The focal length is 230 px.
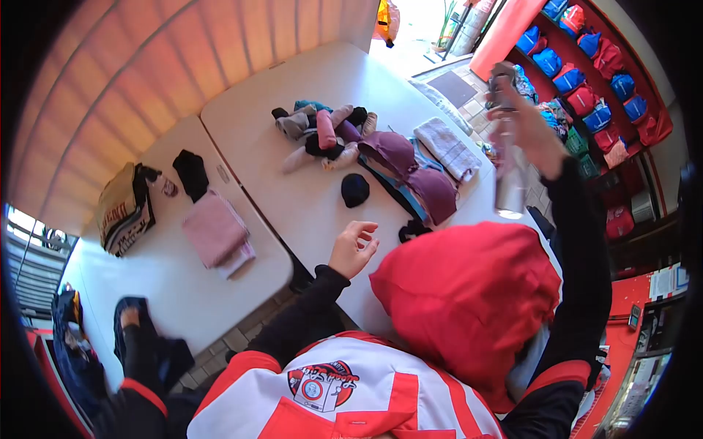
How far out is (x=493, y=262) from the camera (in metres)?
0.266

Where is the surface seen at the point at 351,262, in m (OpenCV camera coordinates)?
(-0.001, 0.073, 0.361)

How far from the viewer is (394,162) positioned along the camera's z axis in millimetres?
575

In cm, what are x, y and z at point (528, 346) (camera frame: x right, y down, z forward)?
(36.8, 27.0, 30.3)

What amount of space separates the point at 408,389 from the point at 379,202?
491 millimetres

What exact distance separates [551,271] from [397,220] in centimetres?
41.9

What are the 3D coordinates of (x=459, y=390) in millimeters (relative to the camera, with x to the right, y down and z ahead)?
(125, 204, 184)

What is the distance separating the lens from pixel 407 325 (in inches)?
11.22

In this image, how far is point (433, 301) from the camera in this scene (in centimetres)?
27.2

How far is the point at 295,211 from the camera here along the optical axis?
588mm

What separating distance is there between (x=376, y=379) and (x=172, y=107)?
0.966m

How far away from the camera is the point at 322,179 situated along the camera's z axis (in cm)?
61.2

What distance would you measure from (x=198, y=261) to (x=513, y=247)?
66.9 cm

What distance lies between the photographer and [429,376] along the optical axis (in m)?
0.205

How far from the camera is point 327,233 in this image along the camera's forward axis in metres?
0.584

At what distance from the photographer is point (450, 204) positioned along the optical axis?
0.603m
